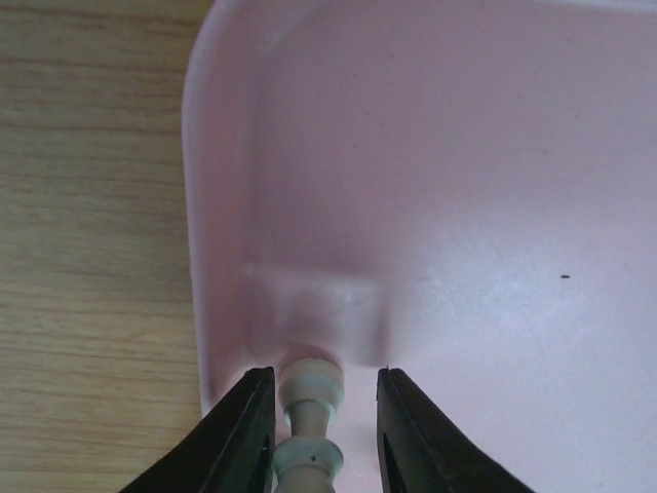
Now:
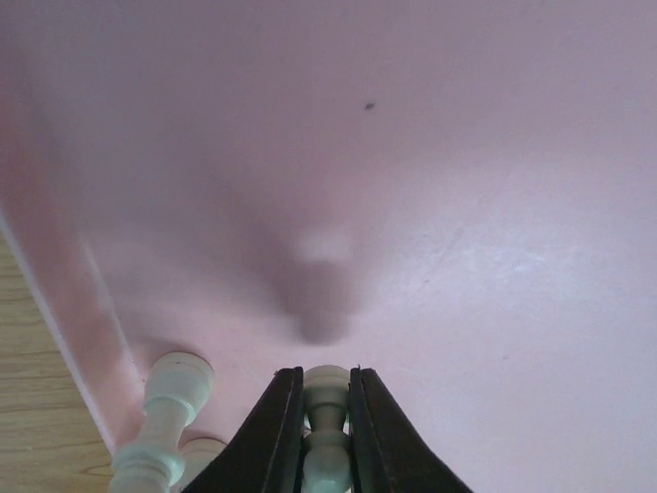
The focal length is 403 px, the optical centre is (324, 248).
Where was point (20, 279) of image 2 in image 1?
[158, 363]
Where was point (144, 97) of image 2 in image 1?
[359, 237]
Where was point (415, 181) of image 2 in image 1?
[580, 339]
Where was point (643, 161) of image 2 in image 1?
out of view
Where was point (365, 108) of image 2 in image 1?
[561, 277]
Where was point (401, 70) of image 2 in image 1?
[606, 252]
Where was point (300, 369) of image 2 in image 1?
on the gripper
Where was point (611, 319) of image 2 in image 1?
out of view
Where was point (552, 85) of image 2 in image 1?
out of view
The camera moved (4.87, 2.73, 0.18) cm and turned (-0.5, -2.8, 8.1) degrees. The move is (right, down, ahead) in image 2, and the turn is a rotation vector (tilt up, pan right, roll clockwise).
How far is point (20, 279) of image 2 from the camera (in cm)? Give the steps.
In image 1: (158, 363)
Lens distortion: small
Corrected for the turn = (158, 363) rotated by (0.5, 2.8, -8.1) degrees = (198, 378)
Disparity in x = 198 − 20 = 178 px
Pixels from centre = 198 − 324 = -126 px
Depth = (focal length × move right − pixels from centre × move ahead) / disparity = (403 × 4.87 − (-126) × 0.18) / 178 = (1962.61 − (-22.68)) / 178 = 1985.29 / 178 = 11.2 cm
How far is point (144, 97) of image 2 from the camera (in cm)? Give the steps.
In image 1: (359, 237)
Lens distortion: small
Corrected for the turn = (359, 237) rotated by (0.5, 2.8, -8.1) degrees = (377, 227)
Disparity in x = 377 − 144 = 233 px
Pixels from centre = 377 − 324 = 53 px
Depth = (focal length × move right − pixels from centre × move ahead) / disparity = (403 × 4.87 − 53 × 0.18) / 233 = (1962.61 − 9.54) / 233 = 1953.07 / 233 = 8.4 cm
